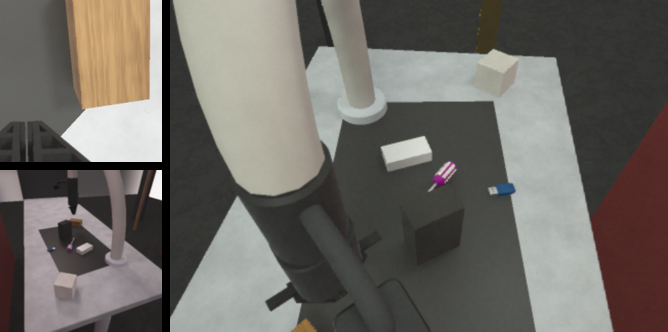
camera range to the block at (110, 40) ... 8.2 in.
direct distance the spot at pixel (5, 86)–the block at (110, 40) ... 3.5 in.
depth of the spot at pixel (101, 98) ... 8.9 in.
